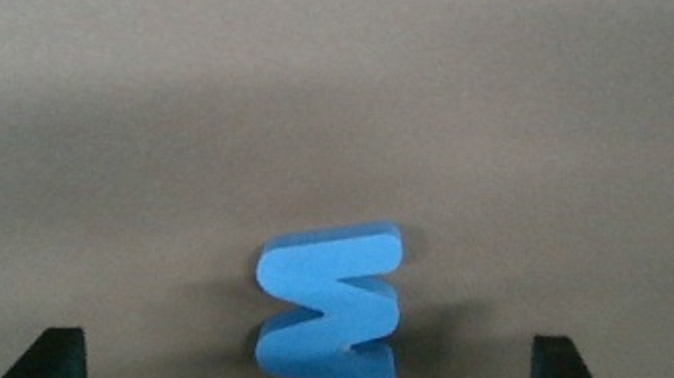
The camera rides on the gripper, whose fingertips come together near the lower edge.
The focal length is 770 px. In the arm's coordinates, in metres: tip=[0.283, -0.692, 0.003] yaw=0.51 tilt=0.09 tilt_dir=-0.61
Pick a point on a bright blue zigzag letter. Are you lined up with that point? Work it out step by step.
Bright blue zigzag letter: at (331, 311)
Going straight down, the gripper lands at: (310, 358)
Gap right in the picture ≈ 0.005 m
Gap up in the picture ≈ 0.011 m
Picture right, in the arm's axes = (cos(yaw), sin(yaw)) = (cos(0.51), sin(0.51)) = (0.873, 0.488)
Picture up, in the arm's axes = (-sin(yaw), cos(yaw)) = (-0.488, 0.873)
Move = gap right · picture right + gap up · picture up = 0.005 · (0.873, 0.488) + 0.011 · (-0.488, 0.873) = (-0.001, 0.012) m
New position = tip + move = (0.283, -0.692) + (-0.001, 0.012) = (0.282, -0.680) m
Length of the move = √((-0.001)² + 0.012²) = 0.012 m
Lined up (within 0.02 m)? 0.012 < 0.02, so yes
